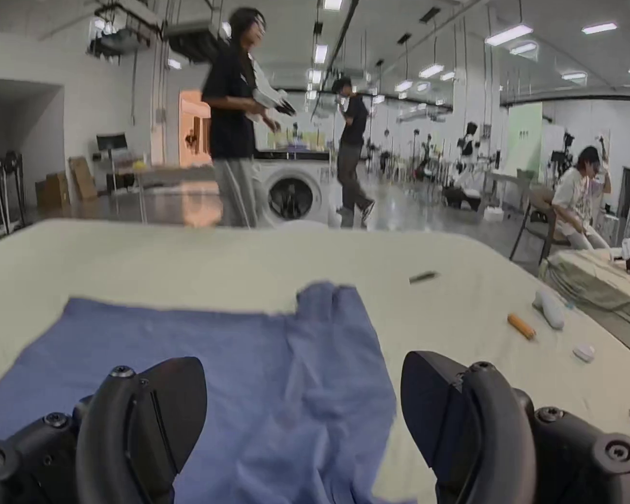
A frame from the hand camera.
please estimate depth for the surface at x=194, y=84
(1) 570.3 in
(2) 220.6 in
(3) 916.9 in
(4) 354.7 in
2

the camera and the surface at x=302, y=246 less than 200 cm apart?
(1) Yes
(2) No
1

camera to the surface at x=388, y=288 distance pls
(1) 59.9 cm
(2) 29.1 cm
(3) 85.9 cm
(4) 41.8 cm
1

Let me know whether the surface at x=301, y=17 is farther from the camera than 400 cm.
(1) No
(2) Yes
2

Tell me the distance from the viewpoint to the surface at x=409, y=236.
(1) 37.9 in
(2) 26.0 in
1

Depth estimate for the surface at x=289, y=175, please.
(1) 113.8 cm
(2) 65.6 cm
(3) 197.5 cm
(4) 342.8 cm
3

